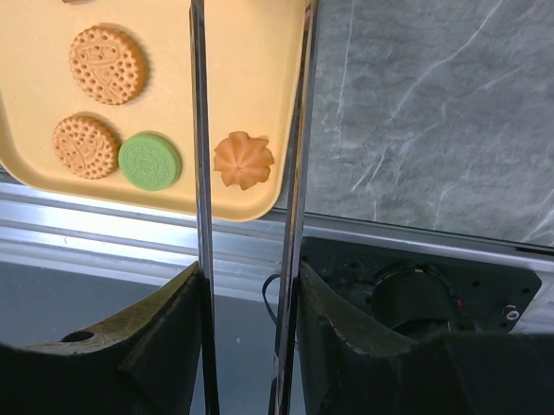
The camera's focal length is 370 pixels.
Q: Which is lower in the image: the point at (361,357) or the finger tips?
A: the point at (361,357)
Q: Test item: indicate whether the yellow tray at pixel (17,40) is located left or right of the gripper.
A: left
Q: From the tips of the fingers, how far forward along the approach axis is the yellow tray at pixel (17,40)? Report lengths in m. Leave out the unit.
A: 0.171
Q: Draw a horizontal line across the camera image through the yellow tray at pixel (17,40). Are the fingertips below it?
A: yes
